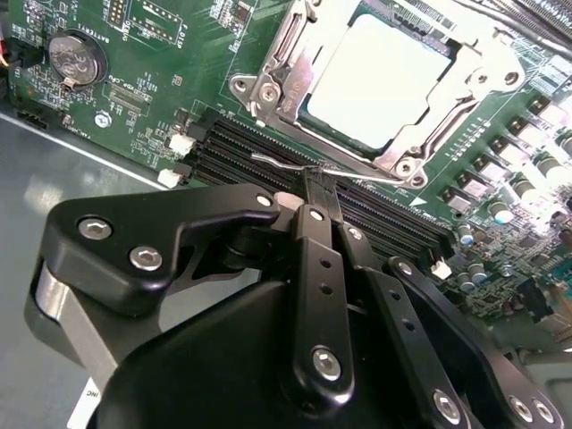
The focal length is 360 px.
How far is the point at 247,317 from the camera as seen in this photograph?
0.249 ft

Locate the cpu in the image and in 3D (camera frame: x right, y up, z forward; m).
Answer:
(375, 80), at (0.035, 0.051, 0.137)

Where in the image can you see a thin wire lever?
(265, 158)

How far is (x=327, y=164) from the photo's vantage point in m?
0.170

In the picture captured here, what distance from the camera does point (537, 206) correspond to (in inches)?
6.81

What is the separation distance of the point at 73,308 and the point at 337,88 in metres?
0.116

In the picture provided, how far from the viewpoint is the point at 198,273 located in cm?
10.6

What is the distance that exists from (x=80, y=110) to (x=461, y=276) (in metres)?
0.220

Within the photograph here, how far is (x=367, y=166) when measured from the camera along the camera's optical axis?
16.6cm

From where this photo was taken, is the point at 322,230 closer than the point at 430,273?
Yes

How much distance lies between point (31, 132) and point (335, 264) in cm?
16.0

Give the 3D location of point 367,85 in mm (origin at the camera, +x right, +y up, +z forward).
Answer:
(32, 49, 138)

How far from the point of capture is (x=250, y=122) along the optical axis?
0.161 meters

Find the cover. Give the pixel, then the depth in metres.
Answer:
(460, 75), 0.135 metres

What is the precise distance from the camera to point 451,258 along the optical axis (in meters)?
0.175

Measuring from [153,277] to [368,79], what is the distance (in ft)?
0.359

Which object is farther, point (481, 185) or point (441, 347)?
point (481, 185)

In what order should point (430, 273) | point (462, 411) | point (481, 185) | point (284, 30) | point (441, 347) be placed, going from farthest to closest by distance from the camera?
point (430, 273), point (481, 185), point (284, 30), point (441, 347), point (462, 411)

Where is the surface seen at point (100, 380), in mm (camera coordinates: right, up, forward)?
(-35, -32, 66)

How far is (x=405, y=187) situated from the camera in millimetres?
174
